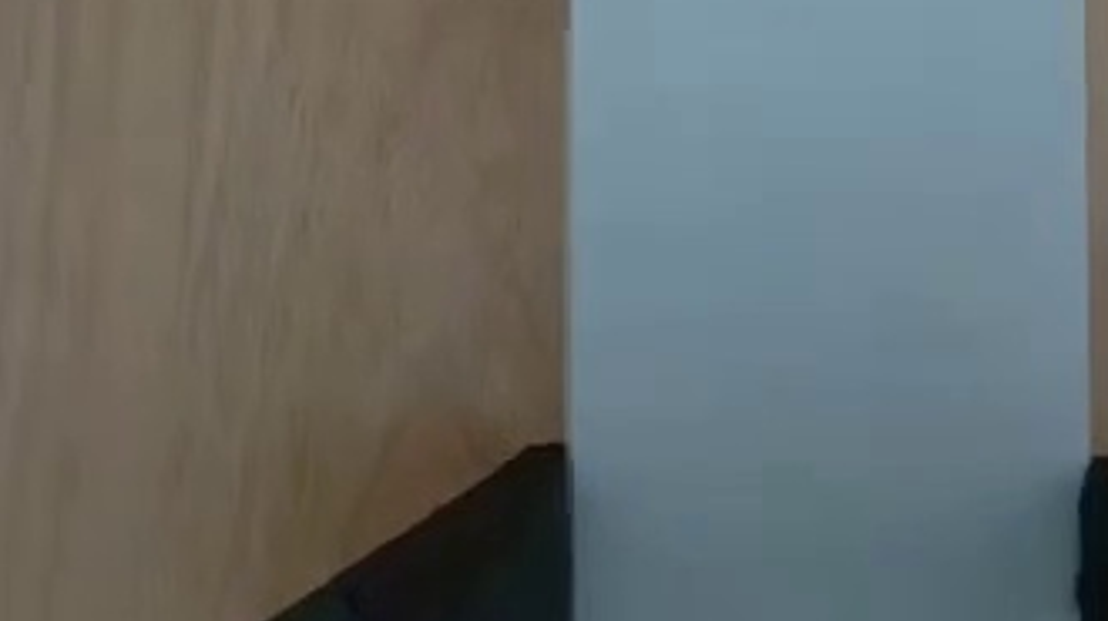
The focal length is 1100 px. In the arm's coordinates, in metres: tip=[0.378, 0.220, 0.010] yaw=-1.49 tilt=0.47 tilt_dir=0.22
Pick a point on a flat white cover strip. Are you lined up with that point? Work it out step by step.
Flat white cover strip: at (824, 213)
Where the gripper would land: (820, 502)
Offset right in the image ≈ 0.001 m
Offset up in the image ≈ 0.027 m
Image right, in the arm's axes = (cos(yaw), sin(yaw)) = (cos(-1.49), sin(-1.49)) = (0.081, -0.997)
Image up, in the arm's axes = (-sin(yaw), cos(yaw)) = (0.997, 0.081)
Move = offset right × image right + offset up × image up = 0.001 × (0.081, -0.997) + 0.027 × (0.997, 0.081) = (0.027, 0.001) m
Goal = tip + move = (0.378, 0.220) + (0.027, 0.001) = (0.405, 0.221) m
Length of the move = √(0.027² + 0.001²) = 0.027 m
Lined up (within 0.02 m)? 0.027 ≥ 0.02, so no
